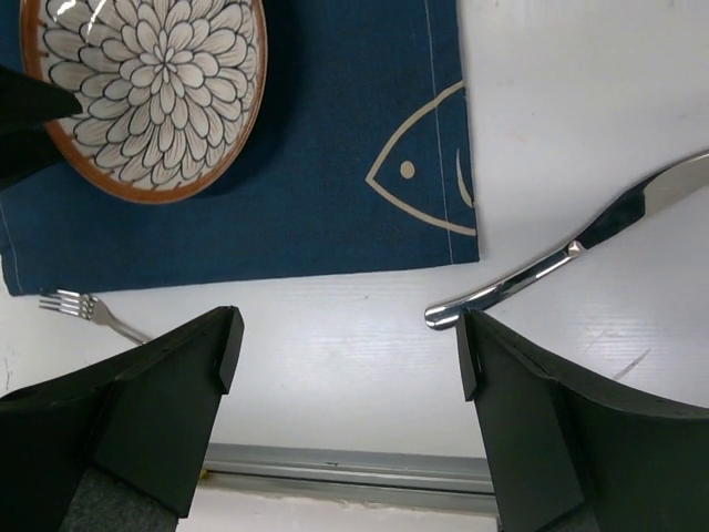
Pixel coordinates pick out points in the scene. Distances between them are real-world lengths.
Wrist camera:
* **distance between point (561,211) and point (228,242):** 9.7 inches
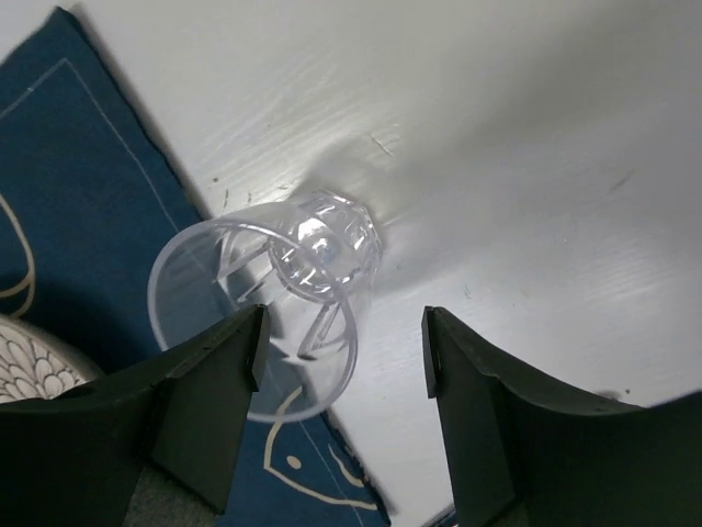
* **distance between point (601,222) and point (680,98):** 2.2 inches
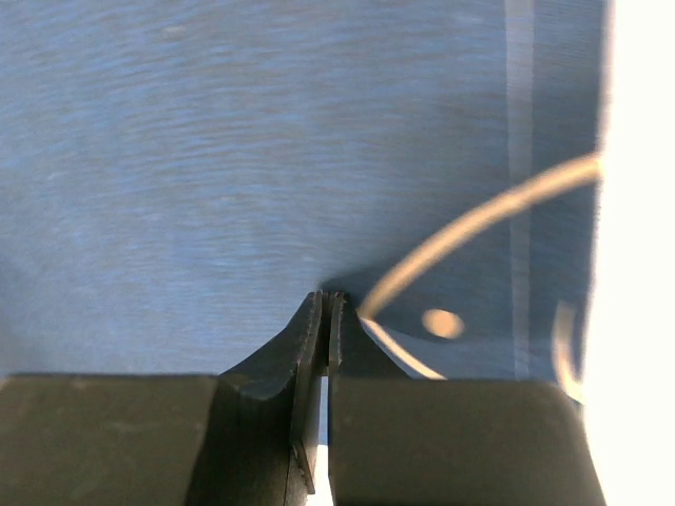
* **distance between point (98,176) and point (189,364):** 3.7 inches
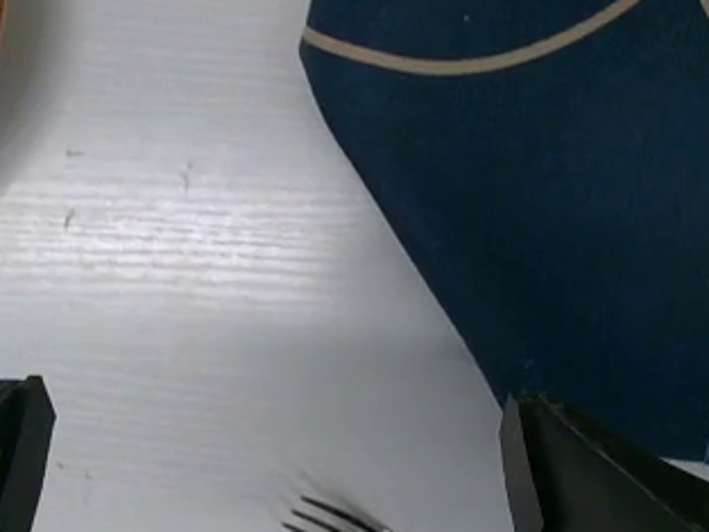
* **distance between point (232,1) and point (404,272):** 4.9 inches
